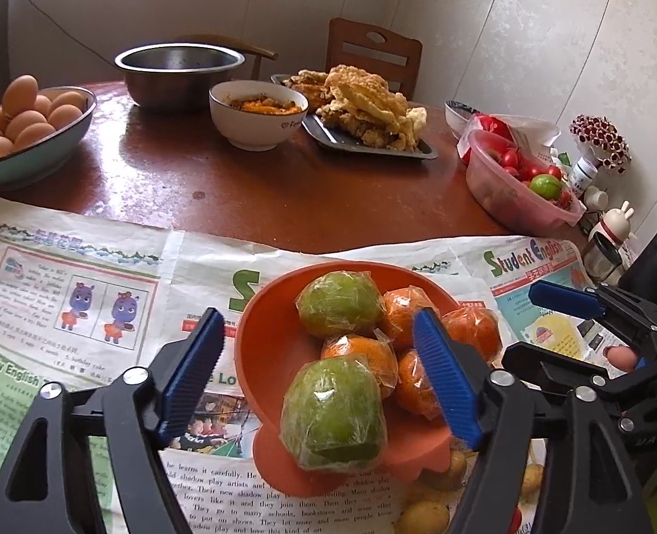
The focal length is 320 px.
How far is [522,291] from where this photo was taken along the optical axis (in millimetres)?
301

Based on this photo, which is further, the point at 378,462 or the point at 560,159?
the point at 560,159

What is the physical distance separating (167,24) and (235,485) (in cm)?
119.3

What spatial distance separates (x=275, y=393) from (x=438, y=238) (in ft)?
0.783

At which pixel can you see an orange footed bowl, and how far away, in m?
(266, 344), 0.173 m

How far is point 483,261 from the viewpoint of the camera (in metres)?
0.309

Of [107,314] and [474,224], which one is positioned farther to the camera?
[474,224]

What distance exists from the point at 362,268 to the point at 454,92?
1090mm

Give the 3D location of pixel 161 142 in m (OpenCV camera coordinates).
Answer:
(-0.189, -0.137, 0.304)

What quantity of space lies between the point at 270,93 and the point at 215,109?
0.334 feet

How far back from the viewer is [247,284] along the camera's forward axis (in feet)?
0.687

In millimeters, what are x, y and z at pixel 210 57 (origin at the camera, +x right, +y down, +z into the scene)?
(-184, -323, 392)

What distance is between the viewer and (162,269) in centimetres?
19.5

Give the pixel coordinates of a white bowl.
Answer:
(259, 112)

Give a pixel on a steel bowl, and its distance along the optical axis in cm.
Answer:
(179, 74), 28.7 cm

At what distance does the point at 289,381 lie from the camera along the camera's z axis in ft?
0.557

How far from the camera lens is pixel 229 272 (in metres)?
0.209

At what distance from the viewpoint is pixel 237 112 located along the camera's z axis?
0.911 feet

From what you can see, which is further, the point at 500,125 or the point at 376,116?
the point at 500,125

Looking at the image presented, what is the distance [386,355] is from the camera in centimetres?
16.7
